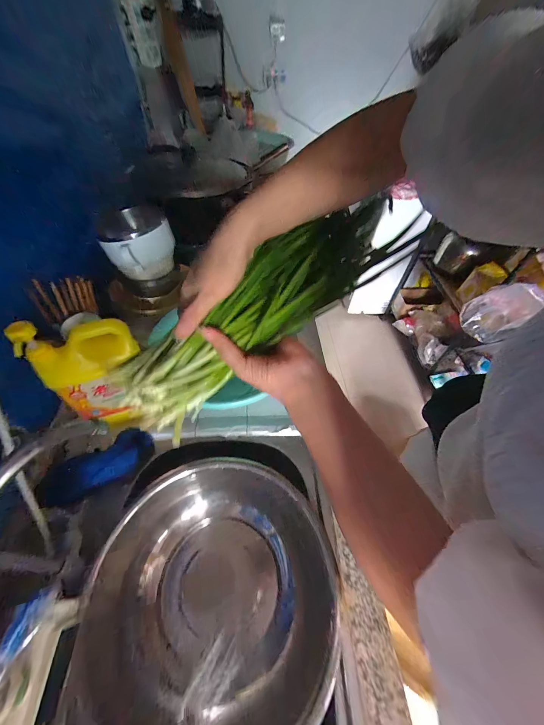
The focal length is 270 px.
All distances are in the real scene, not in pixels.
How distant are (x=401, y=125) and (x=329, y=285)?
0.16 meters

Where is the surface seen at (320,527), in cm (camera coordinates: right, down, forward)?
(8.1, 27.5, 45.6)

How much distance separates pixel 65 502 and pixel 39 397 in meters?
0.21

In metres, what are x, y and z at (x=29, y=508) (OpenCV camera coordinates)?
(-0.339, 0.205, 0.383)

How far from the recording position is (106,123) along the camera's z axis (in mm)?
398

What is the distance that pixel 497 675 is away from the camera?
12.5 cm

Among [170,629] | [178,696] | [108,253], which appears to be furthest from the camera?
[108,253]

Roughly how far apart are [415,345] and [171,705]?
1.57m

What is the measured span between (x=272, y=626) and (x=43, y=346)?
0.57m

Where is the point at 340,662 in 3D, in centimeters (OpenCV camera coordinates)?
(8.8, 38.4, 35.1)

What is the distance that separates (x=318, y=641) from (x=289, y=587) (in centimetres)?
6.7

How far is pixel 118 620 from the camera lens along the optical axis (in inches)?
15.74

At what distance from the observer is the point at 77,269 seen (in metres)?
0.52

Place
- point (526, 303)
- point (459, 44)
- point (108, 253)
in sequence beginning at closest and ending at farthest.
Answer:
point (459, 44) → point (108, 253) → point (526, 303)

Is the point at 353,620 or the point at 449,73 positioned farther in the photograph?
the point at 353,620

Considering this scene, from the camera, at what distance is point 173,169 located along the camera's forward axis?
0.57 m

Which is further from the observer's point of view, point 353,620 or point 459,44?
point 353,620

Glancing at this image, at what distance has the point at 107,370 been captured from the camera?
431mm

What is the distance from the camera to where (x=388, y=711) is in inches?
13.10

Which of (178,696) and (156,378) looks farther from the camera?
(178,696)

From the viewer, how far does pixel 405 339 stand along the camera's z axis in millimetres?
1562

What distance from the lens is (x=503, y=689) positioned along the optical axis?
0.396 ft

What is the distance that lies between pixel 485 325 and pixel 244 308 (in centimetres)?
106.7
